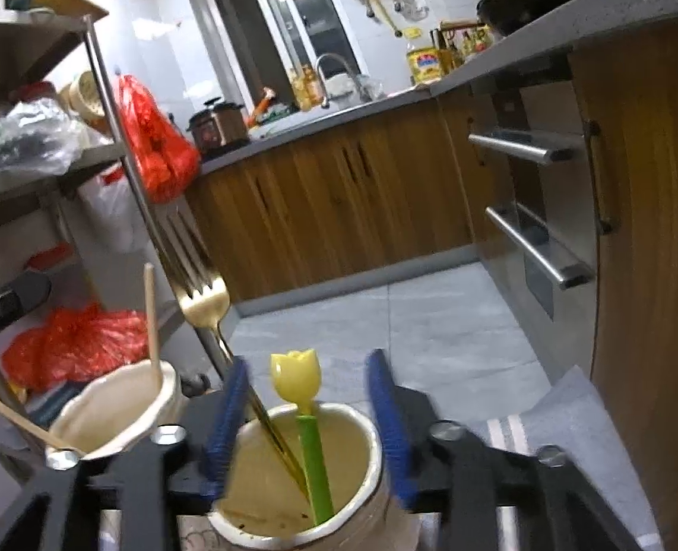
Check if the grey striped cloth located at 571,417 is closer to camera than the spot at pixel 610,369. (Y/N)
Y

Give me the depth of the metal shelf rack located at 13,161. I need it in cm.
40.9

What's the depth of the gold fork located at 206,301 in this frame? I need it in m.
0.170

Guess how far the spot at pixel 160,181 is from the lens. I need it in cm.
125.6

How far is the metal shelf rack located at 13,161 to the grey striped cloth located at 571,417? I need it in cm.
78.8

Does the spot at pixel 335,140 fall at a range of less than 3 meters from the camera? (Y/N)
Y

